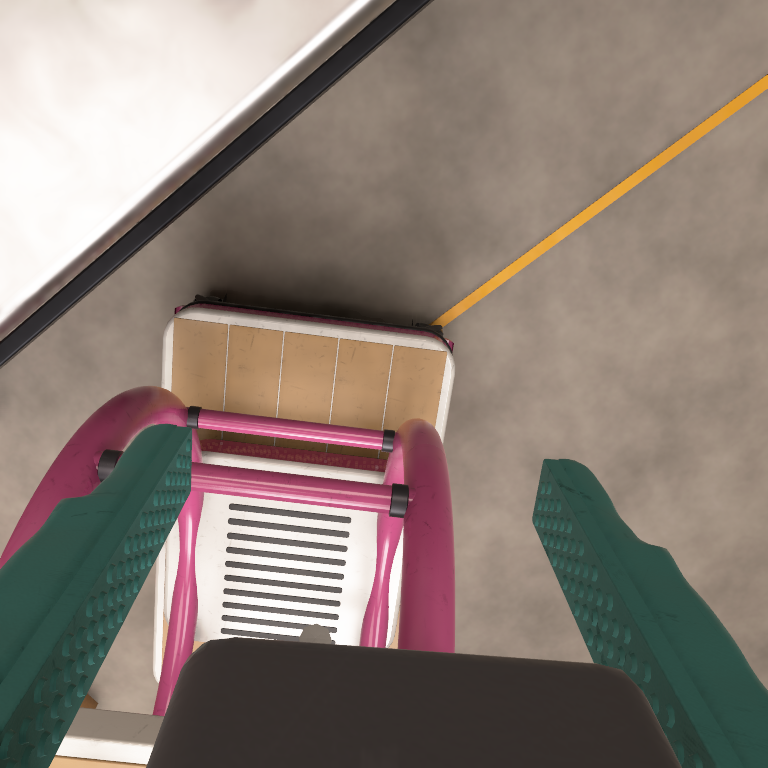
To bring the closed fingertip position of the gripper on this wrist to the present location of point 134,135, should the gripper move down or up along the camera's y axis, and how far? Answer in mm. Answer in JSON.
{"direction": "up", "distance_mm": 193}

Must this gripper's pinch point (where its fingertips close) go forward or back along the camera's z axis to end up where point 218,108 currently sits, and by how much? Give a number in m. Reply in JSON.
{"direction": "forward", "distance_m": 0.318}

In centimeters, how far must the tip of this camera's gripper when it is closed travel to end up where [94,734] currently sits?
37.4

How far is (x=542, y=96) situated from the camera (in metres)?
1.243

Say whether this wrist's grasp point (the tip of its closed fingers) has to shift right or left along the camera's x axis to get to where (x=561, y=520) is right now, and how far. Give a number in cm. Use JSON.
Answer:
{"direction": "right", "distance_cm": 4.1}

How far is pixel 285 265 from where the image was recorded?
1.339 metres

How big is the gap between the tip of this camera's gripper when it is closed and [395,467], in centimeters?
90.0

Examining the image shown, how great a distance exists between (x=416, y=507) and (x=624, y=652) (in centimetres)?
56.6

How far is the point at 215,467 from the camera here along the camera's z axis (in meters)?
0.686

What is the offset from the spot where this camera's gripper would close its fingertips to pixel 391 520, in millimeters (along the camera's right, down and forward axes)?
(16, 205, 1011)

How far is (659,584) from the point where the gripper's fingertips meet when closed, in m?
0.071

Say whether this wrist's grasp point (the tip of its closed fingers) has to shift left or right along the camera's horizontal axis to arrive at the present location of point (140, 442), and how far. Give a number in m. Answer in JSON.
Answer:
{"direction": "left", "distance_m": 0.047}

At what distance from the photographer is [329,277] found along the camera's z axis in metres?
1.346

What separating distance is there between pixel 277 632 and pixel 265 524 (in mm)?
221

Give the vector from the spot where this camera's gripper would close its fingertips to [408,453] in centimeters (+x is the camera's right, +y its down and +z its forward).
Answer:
(3.1, 5.4, 60.1)

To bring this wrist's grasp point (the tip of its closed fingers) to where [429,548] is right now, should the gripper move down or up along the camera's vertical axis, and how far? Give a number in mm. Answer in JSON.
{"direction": "down", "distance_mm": 124}

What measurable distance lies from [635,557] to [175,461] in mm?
92

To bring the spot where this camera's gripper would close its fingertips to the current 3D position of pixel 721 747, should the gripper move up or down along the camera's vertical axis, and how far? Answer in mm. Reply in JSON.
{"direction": "down", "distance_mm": 23}

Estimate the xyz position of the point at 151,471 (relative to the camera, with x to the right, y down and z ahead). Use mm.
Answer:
(-45, 17, 139)

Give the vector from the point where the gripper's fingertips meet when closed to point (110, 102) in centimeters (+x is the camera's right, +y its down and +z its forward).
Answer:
(-18.2, -21.3, 31.7)
